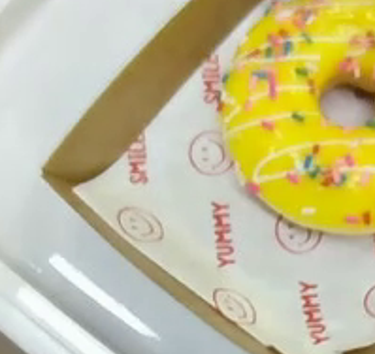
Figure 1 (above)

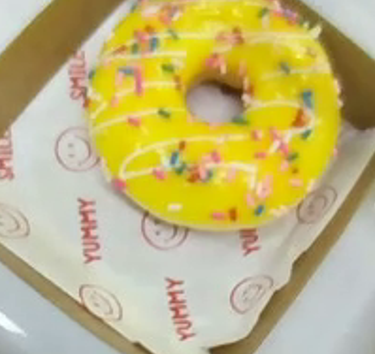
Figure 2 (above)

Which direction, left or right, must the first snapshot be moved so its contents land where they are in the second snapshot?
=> left
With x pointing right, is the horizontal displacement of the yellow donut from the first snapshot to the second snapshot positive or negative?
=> negative
